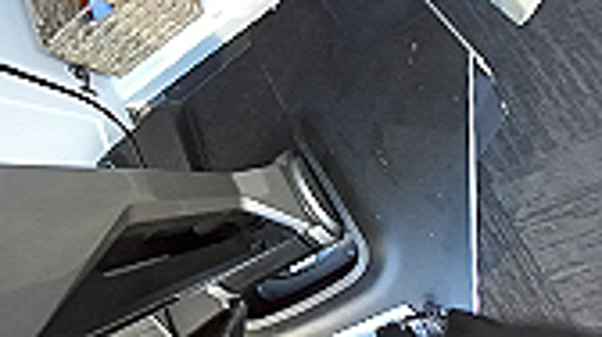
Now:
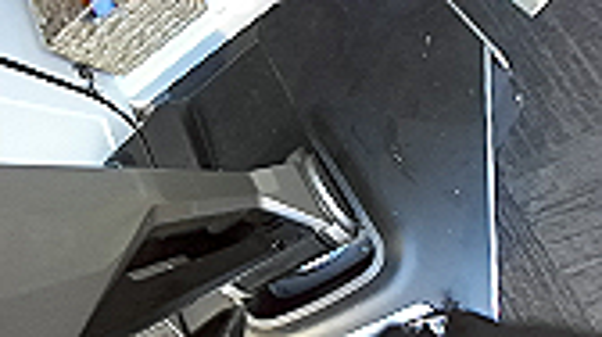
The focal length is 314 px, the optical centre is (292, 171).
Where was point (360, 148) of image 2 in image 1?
[346, 152]
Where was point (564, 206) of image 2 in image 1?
[550, 213]
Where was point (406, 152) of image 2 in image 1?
[392, 156]
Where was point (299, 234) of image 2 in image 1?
[281, 235]
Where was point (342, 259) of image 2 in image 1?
[327, 263]
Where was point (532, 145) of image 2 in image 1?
[520, 152]
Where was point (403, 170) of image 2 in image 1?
[388, 174]
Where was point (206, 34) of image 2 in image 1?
[201, 37]
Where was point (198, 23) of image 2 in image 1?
[194, 26]
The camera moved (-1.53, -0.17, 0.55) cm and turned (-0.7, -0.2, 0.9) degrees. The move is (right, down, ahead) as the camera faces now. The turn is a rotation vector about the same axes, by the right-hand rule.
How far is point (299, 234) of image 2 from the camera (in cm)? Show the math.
Match in image 1: (281, 235)
Lens distortion: small
With the camera's turn undone = (281, 235) rotated by (0.7, 0.2, -0.9) degrees = (283, 231)
Disparity in x = 283 - 299 = -16 px
Pixels from centre = 283 - 292 = -9 px
Depth = (focal length * move right - pixels from centre * move ahead) / disparity = (314 * (-1.53) - (-9) * 0.55) / (-16) = (-480.42 - (-4.95)) / (-16) = -475.47 / (-16) = 29.7 cm
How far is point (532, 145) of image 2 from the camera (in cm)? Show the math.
Match in image 1: (520, 152)
Lens distortion: small
With the camera's turn undone = (520, 152) rotated by (0.7, 0.2, -0.9) degrees = (522, 144)
Disparity in x = 522 - 532 = -10 px
Pixels from centre = 522 - 292 = 230 px
Depth = (focal length * move right - pixels from centre * move ahead) / disparity = (314 * (-1.53) - 230 * 0.55) / (-10) = (-480.42 - 126.5) / (-10) = -606.92 / (-10) = 60.7 cm
